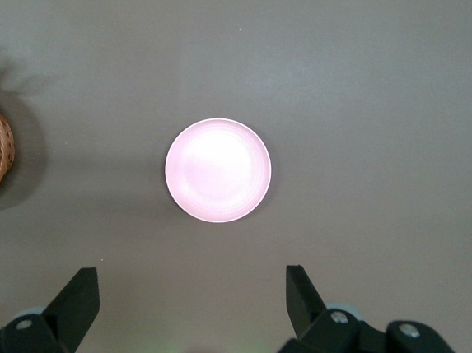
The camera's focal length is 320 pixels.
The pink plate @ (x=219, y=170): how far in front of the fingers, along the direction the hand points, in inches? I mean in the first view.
17.5
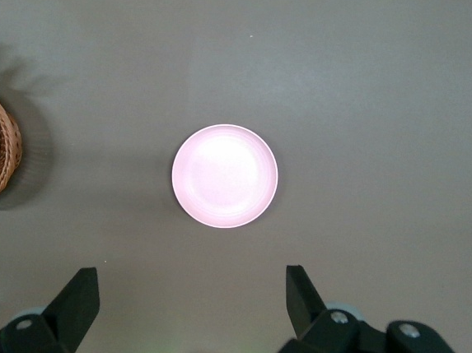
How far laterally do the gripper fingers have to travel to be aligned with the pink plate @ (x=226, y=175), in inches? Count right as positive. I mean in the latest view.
1.5
